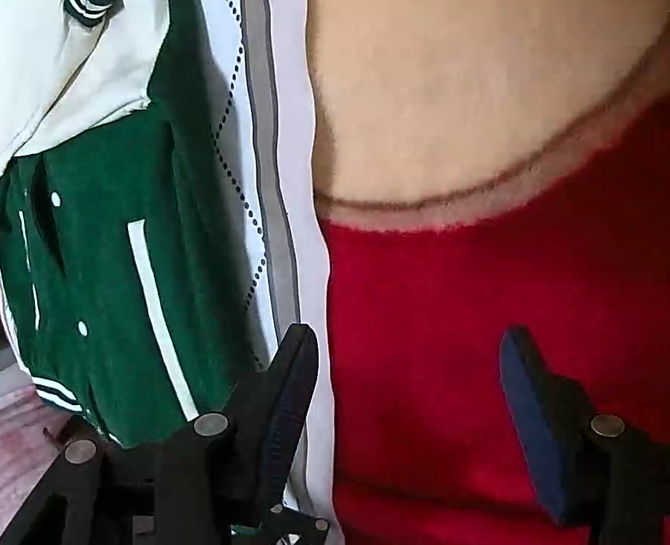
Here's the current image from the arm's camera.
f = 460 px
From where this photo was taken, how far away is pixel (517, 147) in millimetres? About 138 mm from the camera.
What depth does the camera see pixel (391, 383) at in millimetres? 200 mm, roughly.
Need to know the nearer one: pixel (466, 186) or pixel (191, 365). Pixel (466, 186) is closer.
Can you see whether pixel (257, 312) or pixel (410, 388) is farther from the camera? Pixel (257, 312) is deeper.
